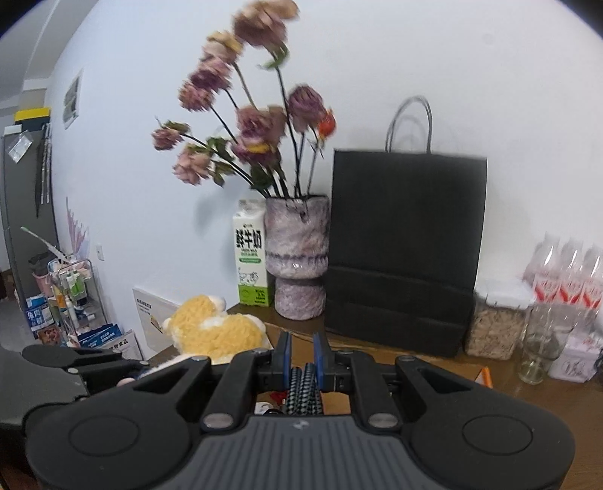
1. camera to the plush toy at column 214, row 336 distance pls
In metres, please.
0.191 m
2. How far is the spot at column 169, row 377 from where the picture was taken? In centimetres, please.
7.5 cm
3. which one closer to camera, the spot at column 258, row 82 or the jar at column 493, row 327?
the jar at column 493, row 327
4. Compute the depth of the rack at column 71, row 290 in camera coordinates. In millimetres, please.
1188 mm
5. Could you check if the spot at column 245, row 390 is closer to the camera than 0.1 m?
yes
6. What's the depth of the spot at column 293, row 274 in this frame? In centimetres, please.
52.6 cm
